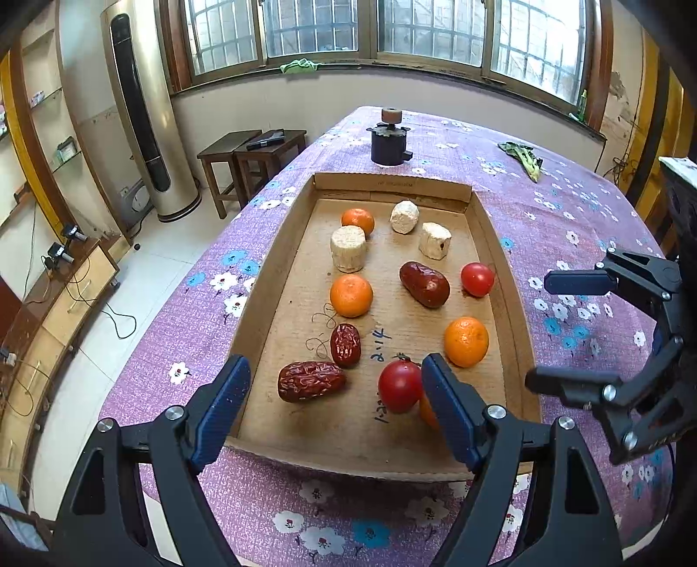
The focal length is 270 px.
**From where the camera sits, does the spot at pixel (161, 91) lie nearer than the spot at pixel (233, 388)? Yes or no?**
No

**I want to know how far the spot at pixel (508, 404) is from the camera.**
157 millimeters or so.

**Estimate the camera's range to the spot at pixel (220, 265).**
Maybe 254 millimeters.

